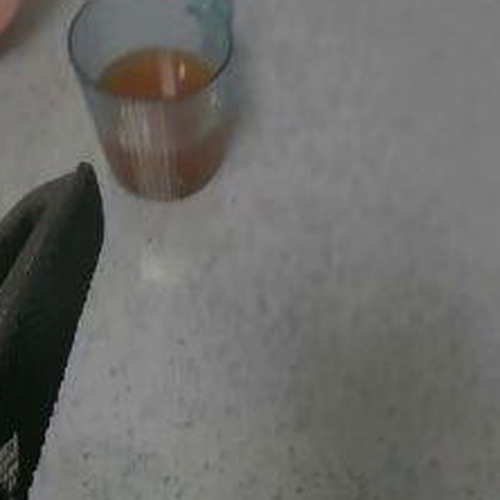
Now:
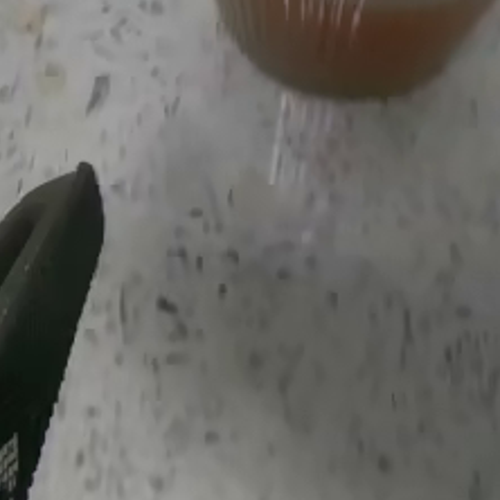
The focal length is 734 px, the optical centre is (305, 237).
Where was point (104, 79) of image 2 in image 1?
hidden
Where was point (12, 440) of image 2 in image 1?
on the gripper
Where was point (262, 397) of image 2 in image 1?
[127, 318]
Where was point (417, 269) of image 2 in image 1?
[195, 265]
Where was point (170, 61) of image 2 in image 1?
hidden
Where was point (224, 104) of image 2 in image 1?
[111, 207]
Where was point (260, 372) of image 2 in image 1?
[126, 309]
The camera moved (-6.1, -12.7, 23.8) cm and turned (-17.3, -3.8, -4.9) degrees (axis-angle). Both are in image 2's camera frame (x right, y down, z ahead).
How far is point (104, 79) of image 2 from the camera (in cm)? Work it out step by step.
Same point in image 1: hidden, so can't triangulate
Depth by eye ≈ 19.0 cm
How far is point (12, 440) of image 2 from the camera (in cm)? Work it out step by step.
Same point in image 1: it moves with the camera, so can't triangulate
Depth by eye ≈ 8.7 cm
